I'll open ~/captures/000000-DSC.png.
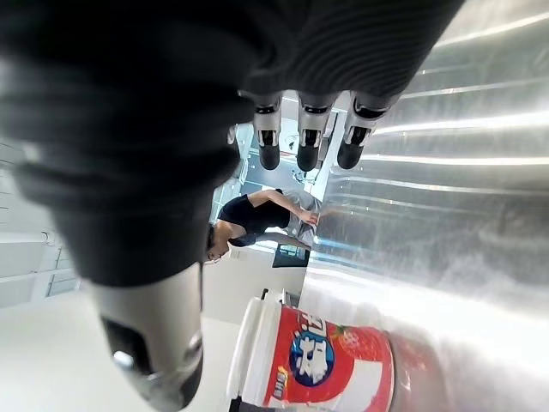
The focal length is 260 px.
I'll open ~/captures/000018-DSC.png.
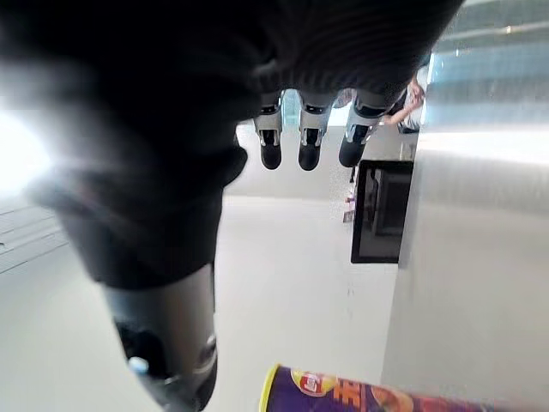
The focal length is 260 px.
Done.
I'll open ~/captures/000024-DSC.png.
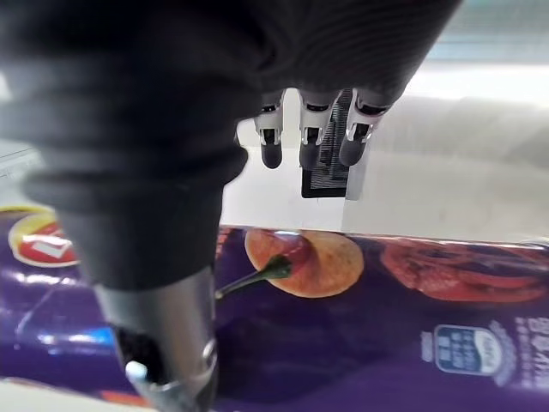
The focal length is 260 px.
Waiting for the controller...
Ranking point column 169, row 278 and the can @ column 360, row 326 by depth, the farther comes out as the can @ column 360, row 326.
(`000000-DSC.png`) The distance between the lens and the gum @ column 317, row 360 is 15.0 cm.
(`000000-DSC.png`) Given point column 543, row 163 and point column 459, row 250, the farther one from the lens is point column 459, row 250.
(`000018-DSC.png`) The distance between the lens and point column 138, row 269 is 6.3 cm.
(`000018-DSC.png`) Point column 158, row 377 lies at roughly 7.5 cm from the camera.
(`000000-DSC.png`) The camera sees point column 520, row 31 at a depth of 13.9 cm.
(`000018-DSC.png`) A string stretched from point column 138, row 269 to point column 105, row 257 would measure 0.8 cm.
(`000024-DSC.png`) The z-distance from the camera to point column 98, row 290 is 6.3 cm.
